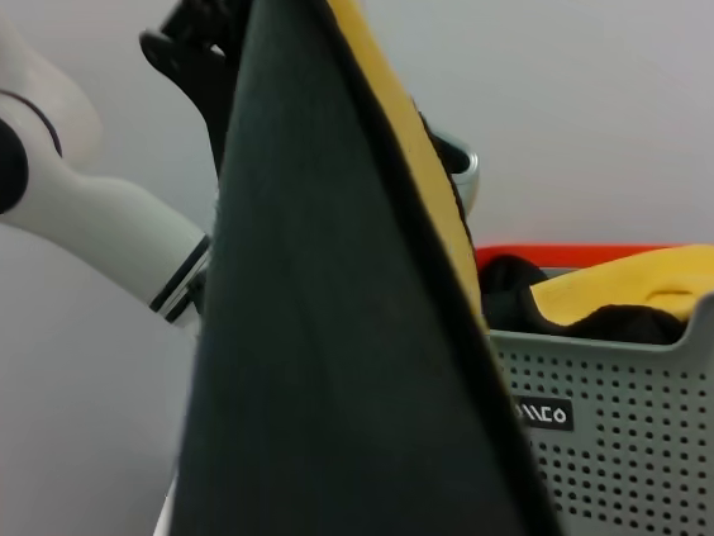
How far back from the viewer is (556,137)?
2.559 ft

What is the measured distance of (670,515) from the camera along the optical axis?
48.1 cm

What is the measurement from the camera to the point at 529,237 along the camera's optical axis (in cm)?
79.1

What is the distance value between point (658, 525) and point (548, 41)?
0.482 m

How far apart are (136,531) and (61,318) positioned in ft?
0.737

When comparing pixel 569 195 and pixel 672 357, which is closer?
pixel 672 357

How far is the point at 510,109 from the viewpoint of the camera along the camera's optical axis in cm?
77.2

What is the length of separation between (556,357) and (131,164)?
17.48 inches

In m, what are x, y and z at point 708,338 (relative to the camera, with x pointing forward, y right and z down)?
(0.440, 0.203, 0.041)

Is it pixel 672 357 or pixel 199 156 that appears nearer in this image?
pixel 672 357

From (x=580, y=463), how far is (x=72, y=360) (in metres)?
0.486

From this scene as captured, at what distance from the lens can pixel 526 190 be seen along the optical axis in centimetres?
78.4

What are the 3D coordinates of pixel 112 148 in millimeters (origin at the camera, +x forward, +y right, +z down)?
(729, -229, -111)

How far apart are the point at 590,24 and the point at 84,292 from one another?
1.836 ft

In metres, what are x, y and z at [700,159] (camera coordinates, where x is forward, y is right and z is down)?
(0.796, 0.357, -0.113)

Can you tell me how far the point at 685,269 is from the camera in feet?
1.985

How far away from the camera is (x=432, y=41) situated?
75.4 centimetres

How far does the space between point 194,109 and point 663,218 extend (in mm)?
490

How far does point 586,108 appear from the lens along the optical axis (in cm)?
77.9

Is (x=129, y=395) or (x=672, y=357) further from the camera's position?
(x=129, y=395)

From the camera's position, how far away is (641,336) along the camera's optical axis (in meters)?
0.471
